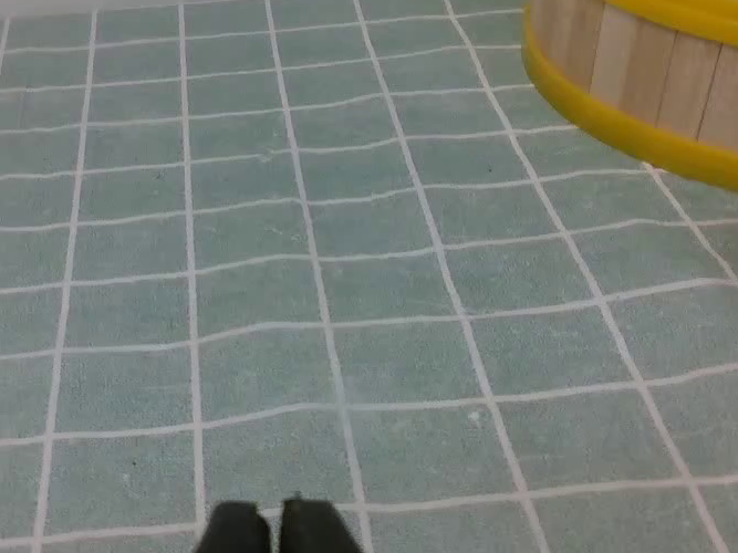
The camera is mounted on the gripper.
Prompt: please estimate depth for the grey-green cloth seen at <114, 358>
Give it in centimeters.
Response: 33.6 cm

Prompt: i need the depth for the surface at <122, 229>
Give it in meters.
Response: 0.395 m

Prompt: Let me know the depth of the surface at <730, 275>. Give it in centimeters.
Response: 37.5 cm

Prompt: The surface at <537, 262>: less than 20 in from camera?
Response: Yes

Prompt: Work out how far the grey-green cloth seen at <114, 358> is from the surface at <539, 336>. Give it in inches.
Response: 5.7 in

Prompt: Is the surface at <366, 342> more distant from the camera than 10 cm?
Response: Yes

